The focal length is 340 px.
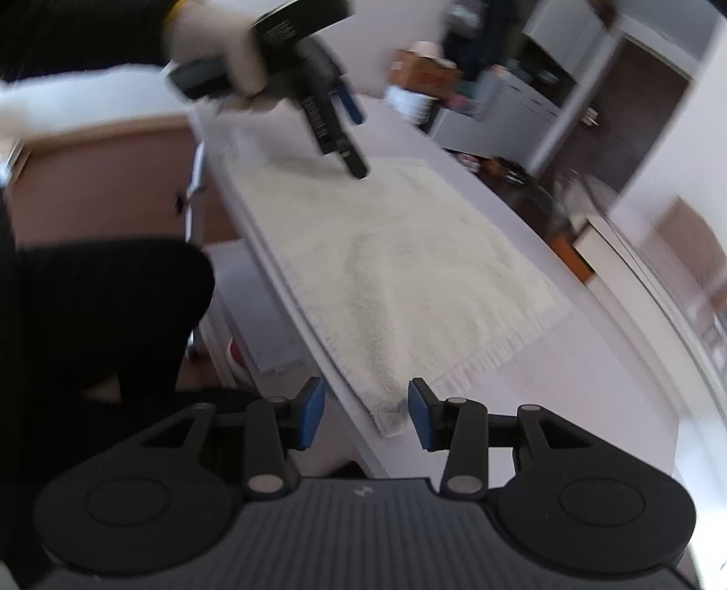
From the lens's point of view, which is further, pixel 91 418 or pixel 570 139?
pixel 570 139

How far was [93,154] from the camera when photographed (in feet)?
3.804

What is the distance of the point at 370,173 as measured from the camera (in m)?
0.339

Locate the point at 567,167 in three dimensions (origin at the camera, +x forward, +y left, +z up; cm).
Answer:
(283.0, -211.0, 145.8)

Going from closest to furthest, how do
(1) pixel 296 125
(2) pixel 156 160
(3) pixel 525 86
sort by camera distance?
1. (1) pixel 296 125
2. (2) pixel 156 160
3. (3) pixel 525 86

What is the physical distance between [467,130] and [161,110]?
212.7 cm

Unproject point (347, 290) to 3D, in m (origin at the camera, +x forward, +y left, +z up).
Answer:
(0.214, 0.011, 0.011)

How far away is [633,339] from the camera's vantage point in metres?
0.355

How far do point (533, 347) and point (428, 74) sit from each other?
2.137 m

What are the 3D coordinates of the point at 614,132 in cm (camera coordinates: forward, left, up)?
(230.5, -245.9, 173.3)

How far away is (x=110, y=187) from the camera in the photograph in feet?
3.521

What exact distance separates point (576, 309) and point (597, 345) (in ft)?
0.163

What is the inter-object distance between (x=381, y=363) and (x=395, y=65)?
7.466 ft

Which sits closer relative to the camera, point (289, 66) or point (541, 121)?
point (289, 66)

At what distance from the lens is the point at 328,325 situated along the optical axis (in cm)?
19.3

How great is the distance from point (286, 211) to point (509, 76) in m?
2.613

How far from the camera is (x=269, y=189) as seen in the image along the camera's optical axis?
0.852 ft

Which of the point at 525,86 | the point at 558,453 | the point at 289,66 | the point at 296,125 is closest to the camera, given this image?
the point at 558,453

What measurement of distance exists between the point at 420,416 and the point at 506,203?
2.673 meters

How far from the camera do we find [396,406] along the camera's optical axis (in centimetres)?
17.3

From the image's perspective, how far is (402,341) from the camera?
20.4 centimetres

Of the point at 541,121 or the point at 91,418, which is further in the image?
the point at 541,121

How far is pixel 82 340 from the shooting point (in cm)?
27.0
